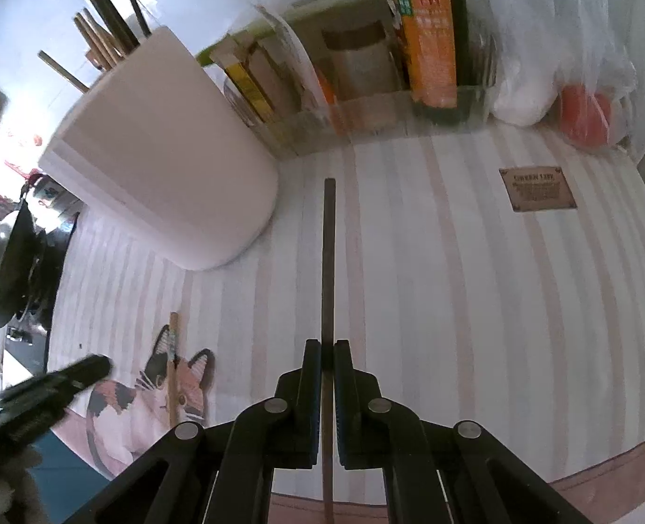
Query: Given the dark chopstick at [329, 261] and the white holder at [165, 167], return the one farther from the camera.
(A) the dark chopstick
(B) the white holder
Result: (B) the white holder
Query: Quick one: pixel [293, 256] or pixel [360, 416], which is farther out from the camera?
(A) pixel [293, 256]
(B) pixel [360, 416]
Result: (A) pixel [293, 256]
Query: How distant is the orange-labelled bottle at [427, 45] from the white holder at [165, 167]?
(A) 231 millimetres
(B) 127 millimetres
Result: (A) 231 millimetres
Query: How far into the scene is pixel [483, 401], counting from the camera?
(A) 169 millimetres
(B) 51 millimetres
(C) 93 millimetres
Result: (A) 169 millimetres
